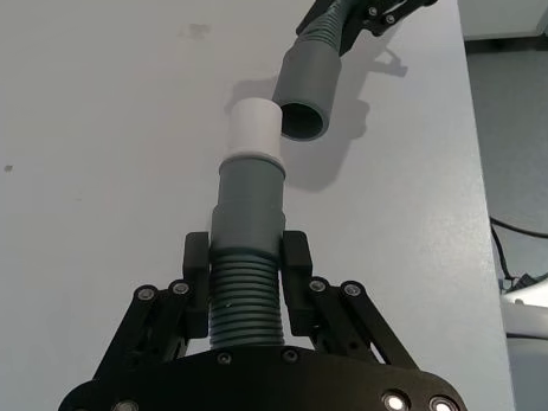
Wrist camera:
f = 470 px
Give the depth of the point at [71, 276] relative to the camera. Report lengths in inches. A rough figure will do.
roughly 10 inches
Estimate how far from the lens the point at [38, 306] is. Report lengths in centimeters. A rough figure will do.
roughly 25 centimeters
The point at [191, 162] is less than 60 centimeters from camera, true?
yes
